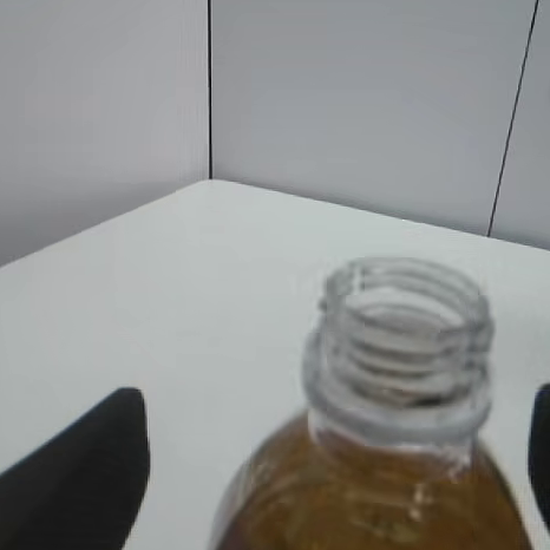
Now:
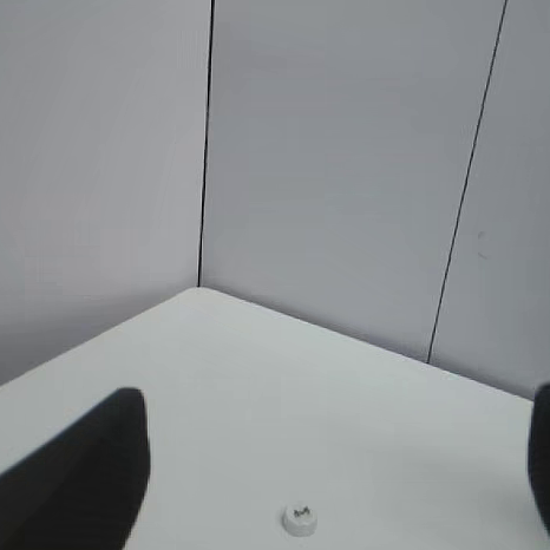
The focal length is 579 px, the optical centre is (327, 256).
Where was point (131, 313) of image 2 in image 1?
[130, 203]
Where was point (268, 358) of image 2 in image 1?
[302, 238]
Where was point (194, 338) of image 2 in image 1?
[210, 222]
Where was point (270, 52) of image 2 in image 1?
out of view
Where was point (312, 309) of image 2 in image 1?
[342, 192]
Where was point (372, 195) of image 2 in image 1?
[416, 35]
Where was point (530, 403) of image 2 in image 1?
out of view
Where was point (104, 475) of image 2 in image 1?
on the gripper
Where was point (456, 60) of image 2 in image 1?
out of view
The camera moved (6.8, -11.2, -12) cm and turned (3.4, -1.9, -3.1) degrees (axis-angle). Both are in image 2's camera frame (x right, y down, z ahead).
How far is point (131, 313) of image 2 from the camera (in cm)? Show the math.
Same point in image 1: (130, 203)
Lens distortion: small
With the camera's turn undone = (130, 203) rotated by (-3.4, 1.9, 3.1) degrees = (154, 228)
Shift in y = 228 - 313 = -85 px
Pixels from centre = 228 - 256 = -28 px
Depth = (focal length * move down - pixels from centre * move ahead) / shift = (579 * (-11.2) - (-28) * (-12)) / (-85) = (-6484.8 - 336) / (-85) = -6820.8 / (-85) = 80.2 cm
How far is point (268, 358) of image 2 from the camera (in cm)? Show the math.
Same point in image 1: (302, 238)
Lens distortion: small
With the camera's turn undone = (302, 238) rotated by (-3.4, 1.9, 3.1) degrees = (321, 272)
Shift in y = 272 - 358 = -86 px
Pixels from centre = 272 - 256 = 16 px
Depth = (focal length * move down - pixels from centre * move ahead) / shift = (579 * (-11.2) - 16 * (-12)) / (-86) = (-6484.8 - (-192)) / (-86) = -6292.8 / (-86) = 73.2 cm
